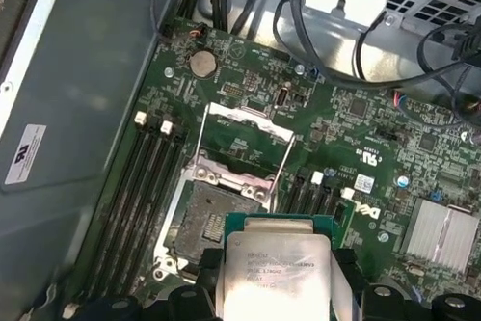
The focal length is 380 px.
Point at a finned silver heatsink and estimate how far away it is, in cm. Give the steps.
Pixel: (441, 231)
Edges: (409, 224), (472, 245)
Size in the image = √((472 - 409)² + (245 - 224)²) = 66 px
True size ≈ 4.7 cm
Distance from the camera = focal length · true size / size in the image = 380 · 4.7 / 66 = 27.1 cm
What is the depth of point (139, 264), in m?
0.28
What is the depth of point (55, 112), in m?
0.20
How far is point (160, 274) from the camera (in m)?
0.28
